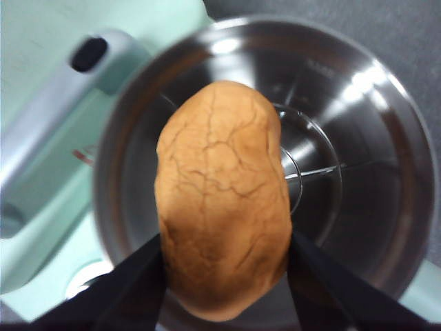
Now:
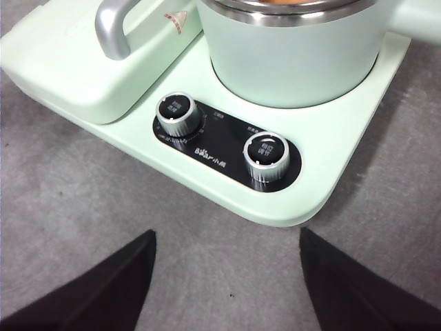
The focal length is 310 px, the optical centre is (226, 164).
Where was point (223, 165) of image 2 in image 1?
out of view
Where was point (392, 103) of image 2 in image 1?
hidden
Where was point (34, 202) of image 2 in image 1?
out of view
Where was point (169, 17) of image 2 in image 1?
[81, 157]
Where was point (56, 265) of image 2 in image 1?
out of view
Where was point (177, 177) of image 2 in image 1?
out of view
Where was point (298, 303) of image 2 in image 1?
out of view
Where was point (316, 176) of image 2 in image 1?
out of view
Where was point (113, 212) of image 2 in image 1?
out of view
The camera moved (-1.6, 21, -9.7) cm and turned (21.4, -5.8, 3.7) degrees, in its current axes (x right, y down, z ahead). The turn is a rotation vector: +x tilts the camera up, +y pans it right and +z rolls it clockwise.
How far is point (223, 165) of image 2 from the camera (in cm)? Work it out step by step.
Match in image 1: out of view, so can't triangulate
Depth ~ 24.1 cm
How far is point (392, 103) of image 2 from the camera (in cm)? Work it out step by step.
Match in image 1: hidden, so can't triangulate
Depth ~ 31.4 cm
